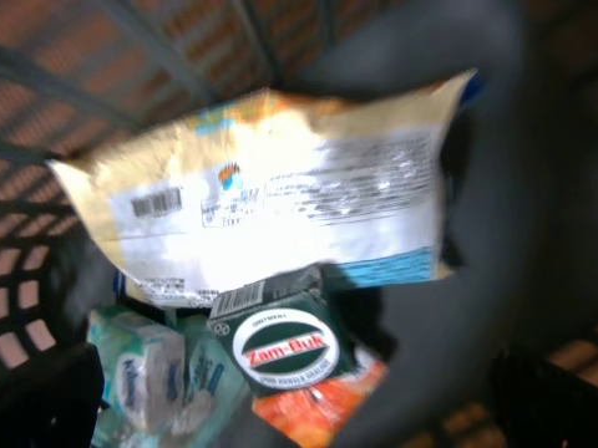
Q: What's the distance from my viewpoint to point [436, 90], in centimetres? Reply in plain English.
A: Seen from the camera, point [436, 90] lies at a depth of 18.9cm.
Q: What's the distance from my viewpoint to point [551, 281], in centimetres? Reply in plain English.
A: Seen from the camera, point [551, 281] lies at a depth of 25.4cm.
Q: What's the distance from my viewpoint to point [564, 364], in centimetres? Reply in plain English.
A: Seen from the camera, point [564, 364] lies at a depth of 23.8cm.
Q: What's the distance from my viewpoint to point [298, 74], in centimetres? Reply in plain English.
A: Seen from the camera, point [298, 74] lies at a depth of 24.5cm.
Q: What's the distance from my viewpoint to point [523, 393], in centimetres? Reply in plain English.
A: Seen from the camera, point [523, 393] lies at a depth of 8.0cm.
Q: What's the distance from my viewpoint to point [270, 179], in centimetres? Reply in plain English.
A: Seen from the camera, point [270, 179] lies at a depth of 20.6cm.
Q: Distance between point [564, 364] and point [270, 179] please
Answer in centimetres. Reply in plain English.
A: distance from point [564, 364] to point [270, 179] is roughly 20.3cm
